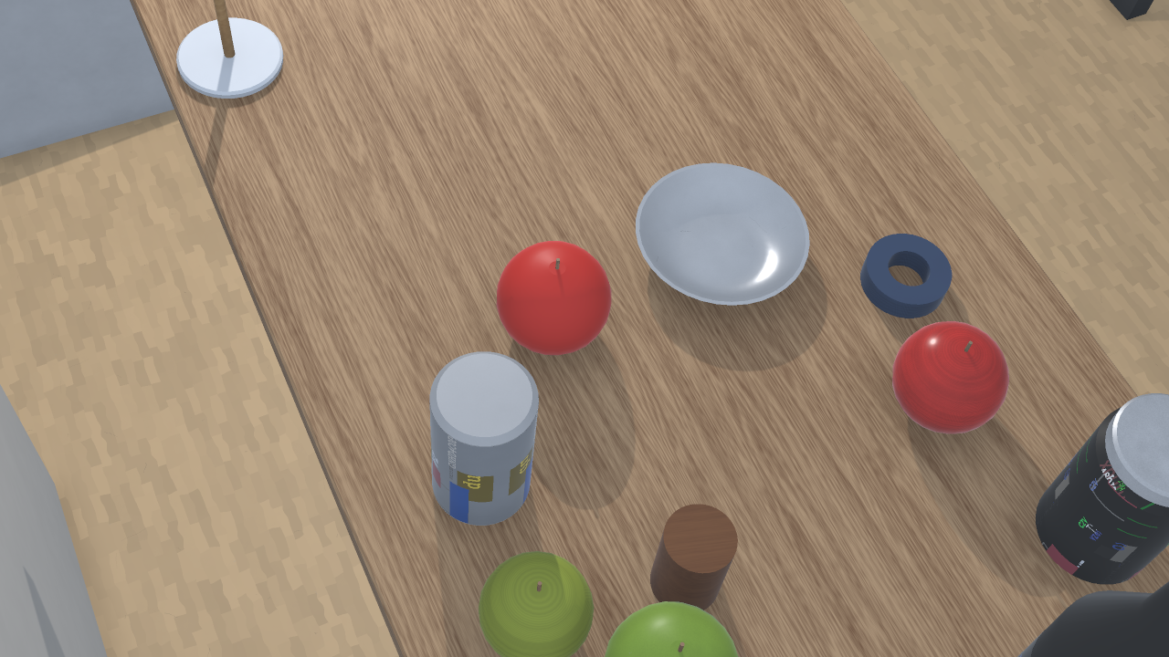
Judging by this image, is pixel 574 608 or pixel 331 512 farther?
pixel 331 512

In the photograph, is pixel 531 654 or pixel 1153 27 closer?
pixel 531 654

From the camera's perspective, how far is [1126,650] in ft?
2.235

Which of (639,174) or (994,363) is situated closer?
(994,363)

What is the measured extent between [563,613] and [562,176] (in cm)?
38.6

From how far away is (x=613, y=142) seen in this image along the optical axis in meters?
1.119

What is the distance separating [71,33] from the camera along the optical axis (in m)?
2.072

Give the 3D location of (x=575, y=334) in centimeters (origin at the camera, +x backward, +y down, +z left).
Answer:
(-96.3, 0.4, 0.6)

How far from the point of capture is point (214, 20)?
3.753ft

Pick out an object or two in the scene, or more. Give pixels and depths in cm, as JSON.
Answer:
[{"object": "cylinder", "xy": [693, 556], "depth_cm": 85.9}, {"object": "can", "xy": [482, 436], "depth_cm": 83.2}]

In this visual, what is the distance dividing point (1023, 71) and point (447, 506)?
1884 mm

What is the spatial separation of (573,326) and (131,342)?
1280 millimetres

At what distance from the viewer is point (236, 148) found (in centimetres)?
108.6

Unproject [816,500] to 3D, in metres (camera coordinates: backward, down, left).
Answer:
(-0.964, 0.118, -0.160)

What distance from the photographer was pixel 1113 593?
0.720 meters

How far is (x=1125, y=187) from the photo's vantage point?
7.766 feet

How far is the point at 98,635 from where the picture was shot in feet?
5.866

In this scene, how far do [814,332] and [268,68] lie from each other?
0.479m
